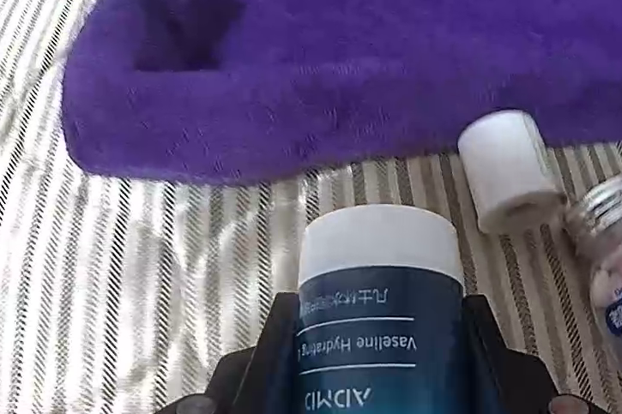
Query: From the viewpoint of someone looking back toward the camera, is the white tape roll on their right or left?
Result: left
Query: Is the white tape roll closest to the left or right edge of the photo?
Result: right
